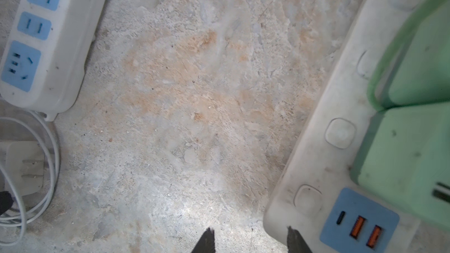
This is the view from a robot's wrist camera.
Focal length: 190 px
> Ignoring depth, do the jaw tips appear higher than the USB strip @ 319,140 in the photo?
no
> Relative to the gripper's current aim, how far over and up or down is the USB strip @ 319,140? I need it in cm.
4.4 centimeters to the right and 3.3 centimeters up
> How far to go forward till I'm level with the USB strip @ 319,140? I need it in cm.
3.9 centimeters
